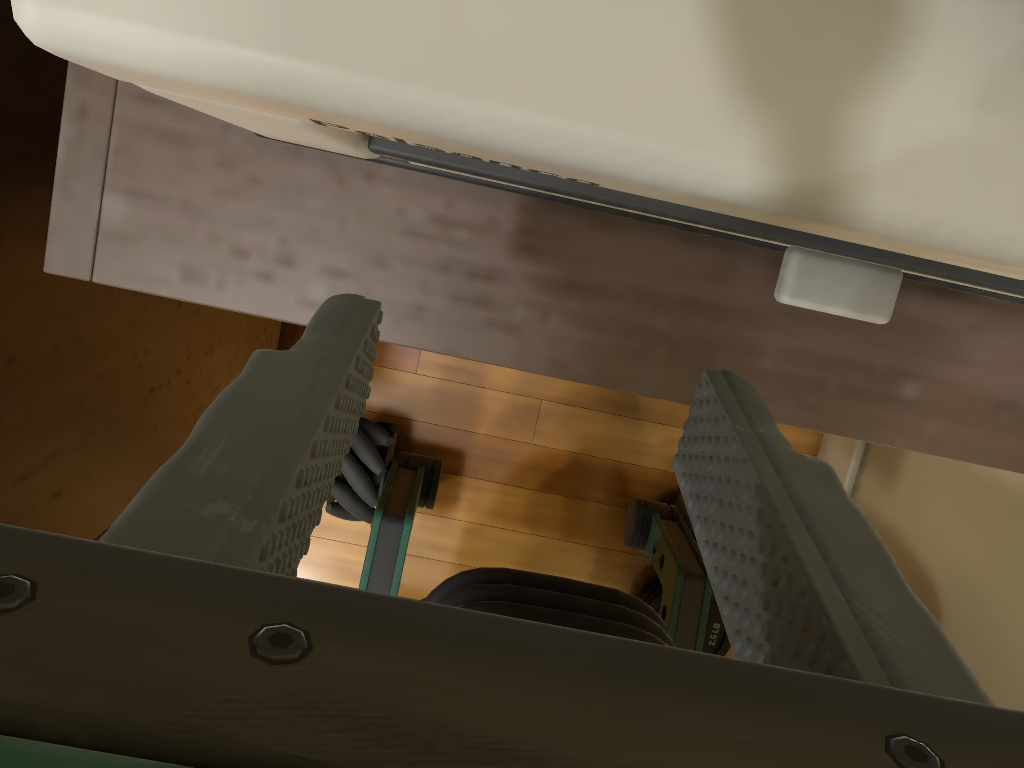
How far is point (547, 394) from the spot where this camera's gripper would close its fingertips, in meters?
0.893

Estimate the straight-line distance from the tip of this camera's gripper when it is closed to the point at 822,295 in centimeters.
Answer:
15.4

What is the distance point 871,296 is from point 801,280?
2.5cm

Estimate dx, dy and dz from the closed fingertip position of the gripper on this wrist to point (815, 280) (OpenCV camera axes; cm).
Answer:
(9.8, -3.5, 11.2)

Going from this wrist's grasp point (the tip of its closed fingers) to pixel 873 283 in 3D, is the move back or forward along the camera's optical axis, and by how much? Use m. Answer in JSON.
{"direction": "forward", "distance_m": 0.113}

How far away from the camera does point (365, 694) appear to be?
0.064 meters

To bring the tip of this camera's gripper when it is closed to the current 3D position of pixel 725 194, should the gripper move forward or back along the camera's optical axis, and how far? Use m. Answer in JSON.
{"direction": "back", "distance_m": 0.026}

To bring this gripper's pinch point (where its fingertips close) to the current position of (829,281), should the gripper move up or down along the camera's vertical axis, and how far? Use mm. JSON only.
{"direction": "up", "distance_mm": 35}

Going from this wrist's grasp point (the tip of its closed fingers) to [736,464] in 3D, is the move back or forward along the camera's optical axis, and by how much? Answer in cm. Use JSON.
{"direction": "back", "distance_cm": 3.5}

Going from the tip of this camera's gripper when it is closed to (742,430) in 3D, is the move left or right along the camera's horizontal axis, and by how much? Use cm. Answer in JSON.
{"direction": "right", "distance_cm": 3.6}

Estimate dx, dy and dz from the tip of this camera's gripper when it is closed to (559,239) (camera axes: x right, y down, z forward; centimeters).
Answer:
(1.4, -5.5, 14.7)

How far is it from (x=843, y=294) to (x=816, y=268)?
0.043ft

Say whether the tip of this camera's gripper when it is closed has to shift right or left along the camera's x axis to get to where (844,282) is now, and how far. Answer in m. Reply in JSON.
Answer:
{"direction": "right", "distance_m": 0.108}

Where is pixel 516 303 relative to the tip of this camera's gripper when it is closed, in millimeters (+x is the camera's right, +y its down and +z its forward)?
(-3, -31, 151)

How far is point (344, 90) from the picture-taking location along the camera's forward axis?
15.2 centimetres

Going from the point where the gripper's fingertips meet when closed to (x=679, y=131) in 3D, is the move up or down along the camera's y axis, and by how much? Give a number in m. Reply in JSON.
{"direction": "up", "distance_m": 0.044}

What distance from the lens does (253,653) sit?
6.5 centimetres

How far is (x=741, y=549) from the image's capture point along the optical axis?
5.54 inches

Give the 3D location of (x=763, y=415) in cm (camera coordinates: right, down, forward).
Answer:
(4.7, 0.6, 16.4)
